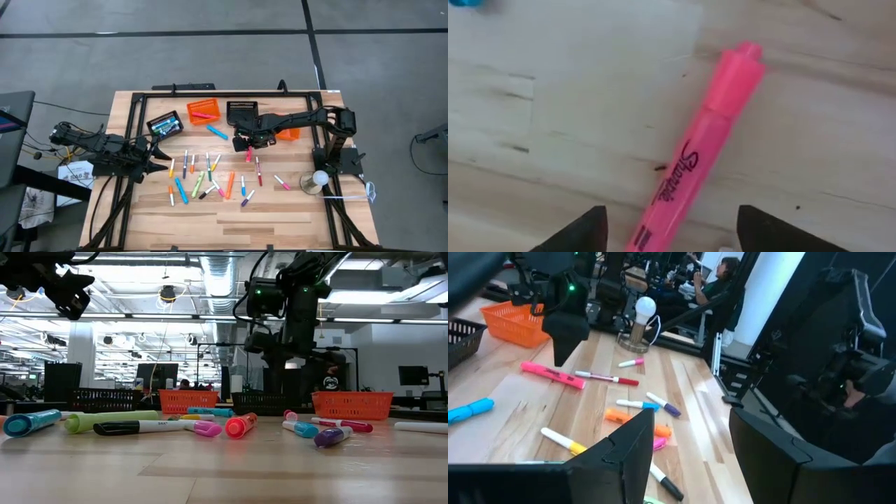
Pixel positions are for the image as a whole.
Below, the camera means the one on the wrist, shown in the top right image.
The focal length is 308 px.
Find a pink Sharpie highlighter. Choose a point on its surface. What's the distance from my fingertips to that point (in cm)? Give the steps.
Where the fingertips would meet: pixel (673, 214), depth ≈ 10.9 cm
Pink Sharpie highlighter: pixel (692, 166), depth ≈ 13.1 cm
Ahead = object depth - fingertip depth = 13.1 - 10.9 = 2.2 cm
Right of the fingertips ≈ 1.0 cm
Down from the fingertips ≈ -1.7 cm
Total distance = sqrt(ahead^2 + right^2 + down^2) = sqrt(2.2^2 + 1.0^2 + (-1.7)^2) = 3.0 cm
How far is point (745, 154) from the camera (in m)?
0.142
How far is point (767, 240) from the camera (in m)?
0.084
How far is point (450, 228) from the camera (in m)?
0.184
